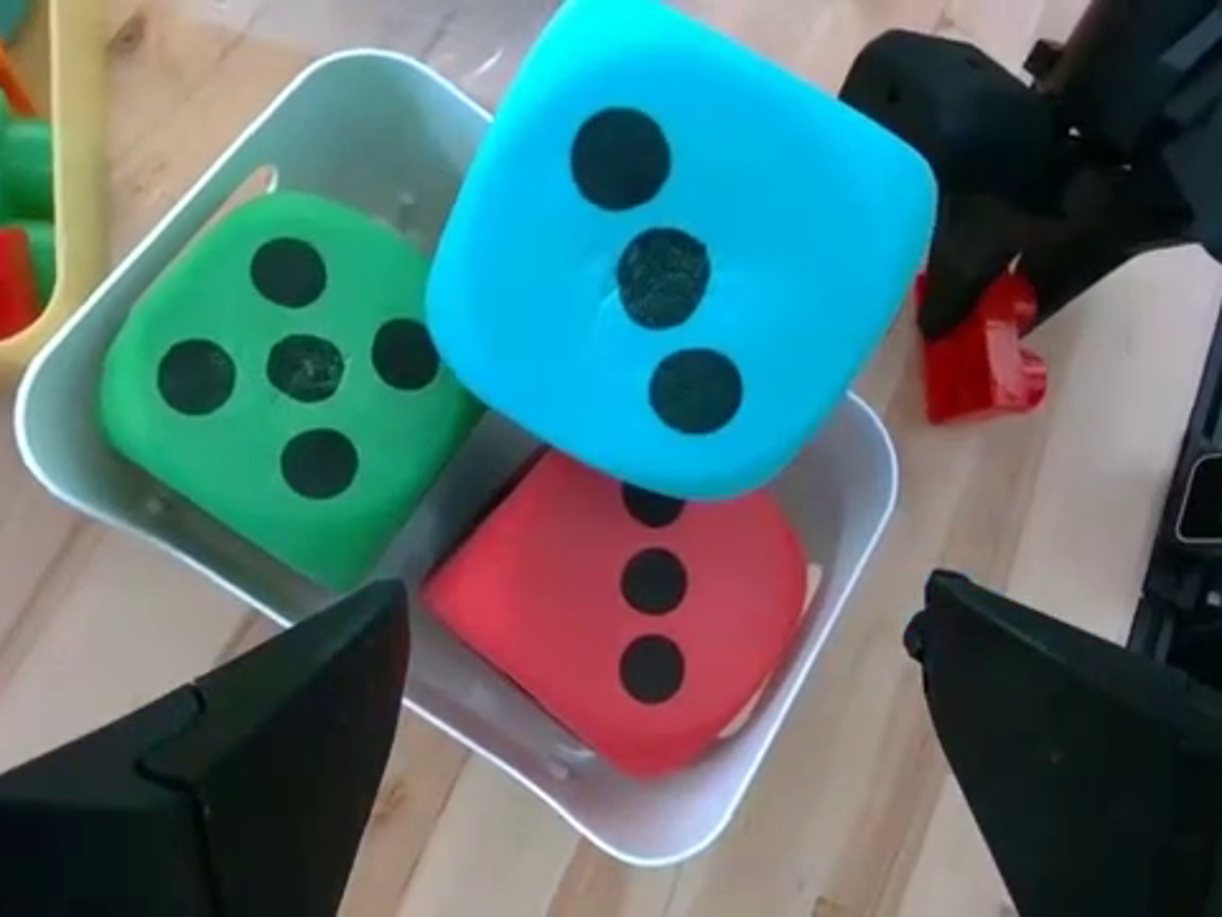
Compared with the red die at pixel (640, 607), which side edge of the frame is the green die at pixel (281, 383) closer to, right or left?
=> left
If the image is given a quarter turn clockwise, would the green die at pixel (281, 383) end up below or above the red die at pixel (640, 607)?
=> above
